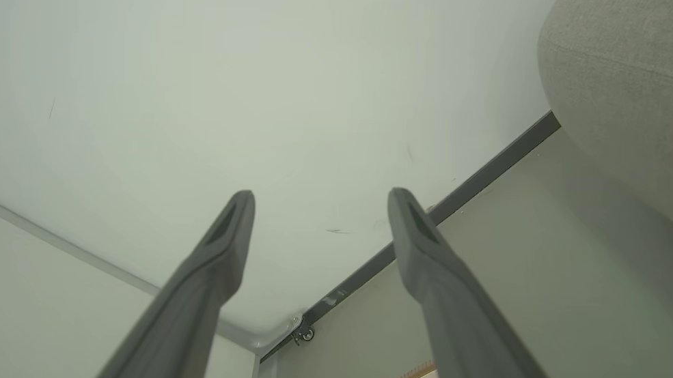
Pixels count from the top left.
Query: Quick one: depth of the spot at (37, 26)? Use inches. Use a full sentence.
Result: Relative to the camera, the spot at (37, 26) sits at a depth of 23.6 in.
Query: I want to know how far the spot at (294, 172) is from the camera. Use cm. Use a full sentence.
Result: Measured from the camera, the spot at (294, 172) is 77.6 cm away.
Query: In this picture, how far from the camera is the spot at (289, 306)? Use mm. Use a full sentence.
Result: The camera sees the spot at (289, 306) at a depth of 988 mm.
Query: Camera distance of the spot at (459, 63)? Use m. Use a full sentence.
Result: The spot at (459, 63) sits 0.675 m from the camera.
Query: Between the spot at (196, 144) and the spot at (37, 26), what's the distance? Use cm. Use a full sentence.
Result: The vector from the spot at (196, 144) to the spot at (37, 26) has a length of 36.3 cm.
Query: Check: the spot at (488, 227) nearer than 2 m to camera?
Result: yes
